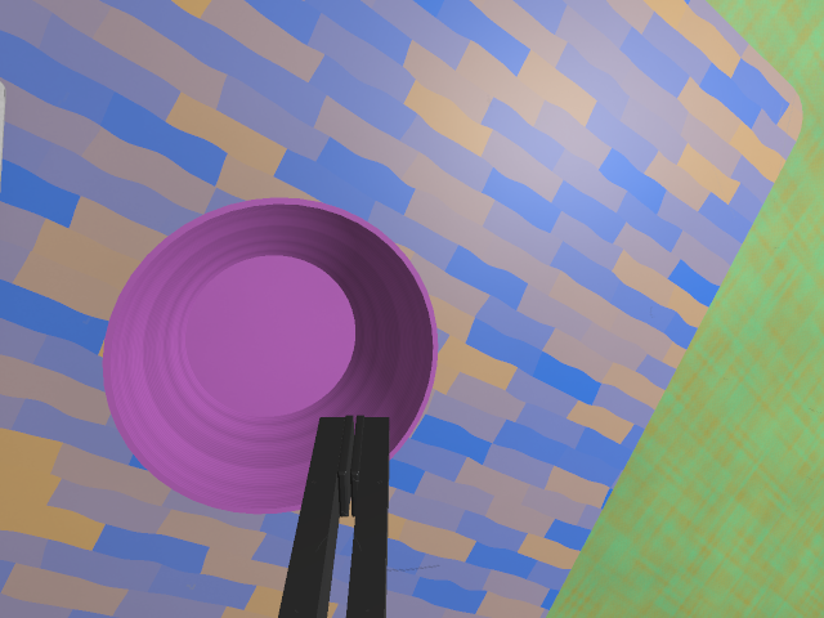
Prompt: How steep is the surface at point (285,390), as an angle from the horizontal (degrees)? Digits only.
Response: 0

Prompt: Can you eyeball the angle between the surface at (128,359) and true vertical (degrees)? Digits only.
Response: 28

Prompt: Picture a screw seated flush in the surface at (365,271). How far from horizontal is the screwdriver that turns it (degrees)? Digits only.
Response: 32

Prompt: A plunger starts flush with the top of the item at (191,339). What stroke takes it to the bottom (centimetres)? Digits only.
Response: 2.8

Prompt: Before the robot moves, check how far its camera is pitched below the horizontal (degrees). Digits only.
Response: 67

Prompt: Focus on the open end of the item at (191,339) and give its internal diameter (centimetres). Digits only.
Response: 8.7

